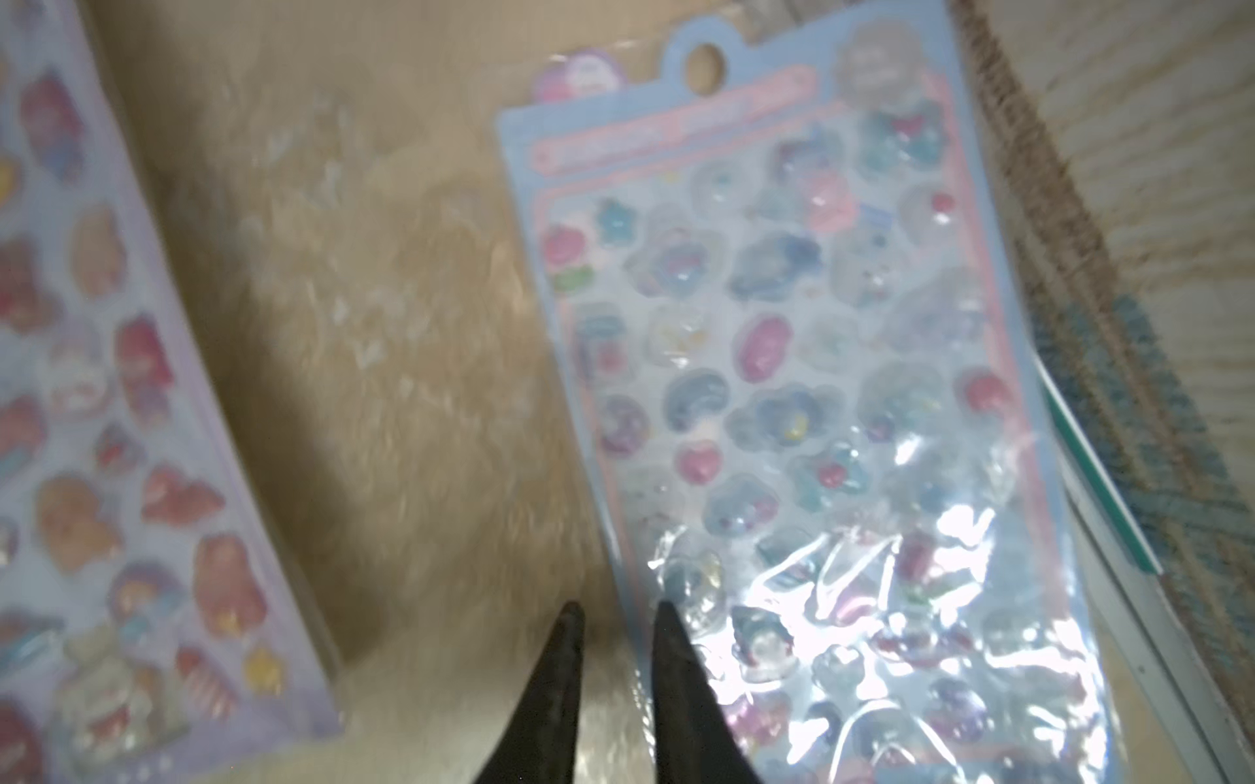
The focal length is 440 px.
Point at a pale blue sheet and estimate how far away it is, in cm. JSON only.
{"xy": [782, 340], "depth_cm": 9.4}
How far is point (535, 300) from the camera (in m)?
0.091
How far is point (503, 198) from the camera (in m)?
0.090
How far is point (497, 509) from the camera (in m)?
0.091
